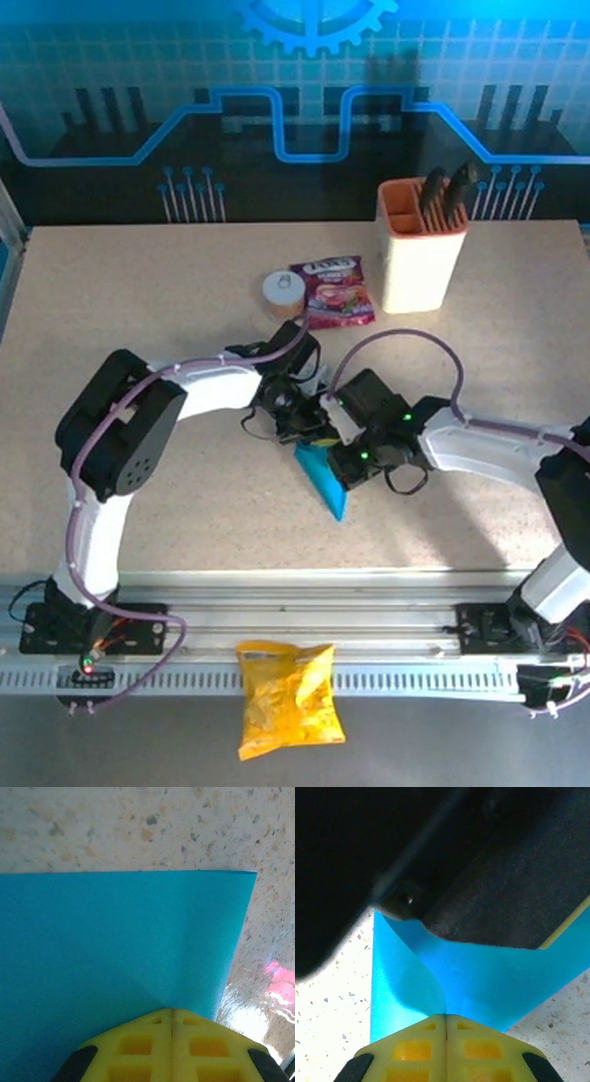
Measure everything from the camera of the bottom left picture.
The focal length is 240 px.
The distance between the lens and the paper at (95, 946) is 2 in.
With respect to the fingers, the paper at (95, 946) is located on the left.
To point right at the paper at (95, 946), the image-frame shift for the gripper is up.
